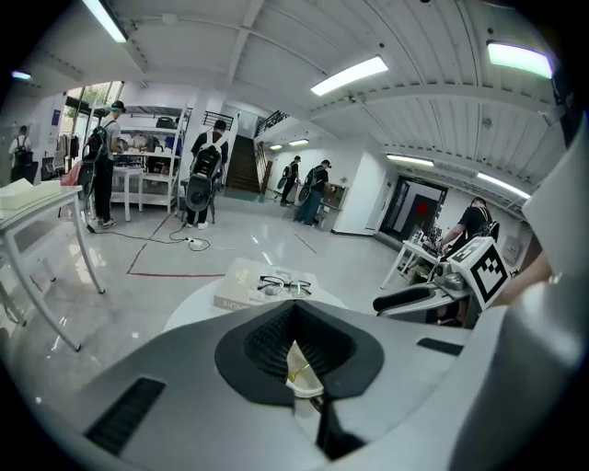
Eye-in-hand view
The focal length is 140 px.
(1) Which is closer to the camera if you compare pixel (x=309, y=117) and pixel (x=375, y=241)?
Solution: pixel (x=309, y=117)
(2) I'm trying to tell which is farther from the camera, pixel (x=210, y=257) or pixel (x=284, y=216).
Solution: pixel (x=284, y=216)
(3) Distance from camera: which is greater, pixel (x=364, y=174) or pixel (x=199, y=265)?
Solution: pixel (x=364, y=174)
